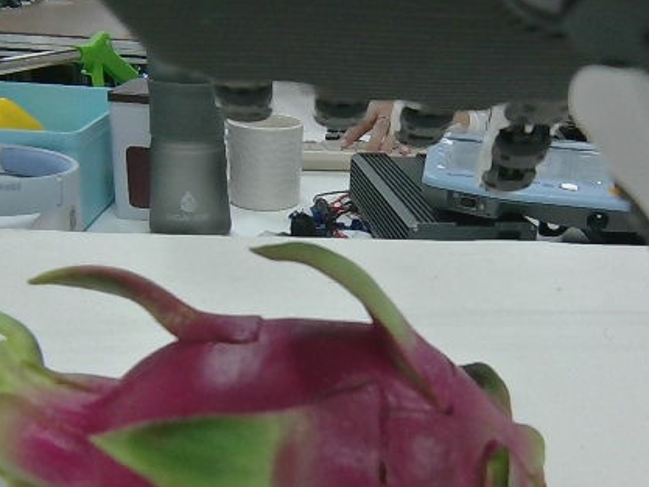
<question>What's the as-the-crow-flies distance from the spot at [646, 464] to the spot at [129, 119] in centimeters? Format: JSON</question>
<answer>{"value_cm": 59.5}</answer>
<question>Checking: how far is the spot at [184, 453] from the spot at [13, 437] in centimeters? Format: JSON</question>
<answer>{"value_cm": 7.7}</answer>
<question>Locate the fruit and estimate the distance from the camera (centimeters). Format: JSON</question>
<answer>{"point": [276, 481], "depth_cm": 14.7}</answer>
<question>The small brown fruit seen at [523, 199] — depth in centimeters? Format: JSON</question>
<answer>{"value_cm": null}</answer>
